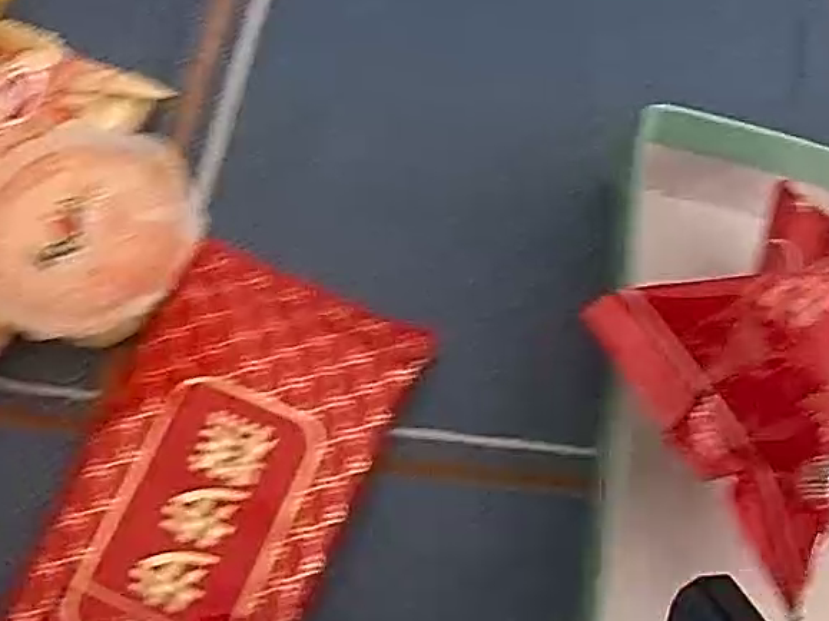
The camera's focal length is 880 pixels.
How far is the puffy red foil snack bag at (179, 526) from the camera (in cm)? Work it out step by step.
Physical span ≈ 5.4 cm
Edges: (70, 479), (316, 586)
Apparent span = sqrt((316 - 70)^2 + (586 - 479)^2) = 268 px
Depth = focal length * physical span / apparent span = 880 * 5.4 / 268 = 17.7 cm
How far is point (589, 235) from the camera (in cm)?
20.7
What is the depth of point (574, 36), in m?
0.23
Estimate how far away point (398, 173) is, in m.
0.21
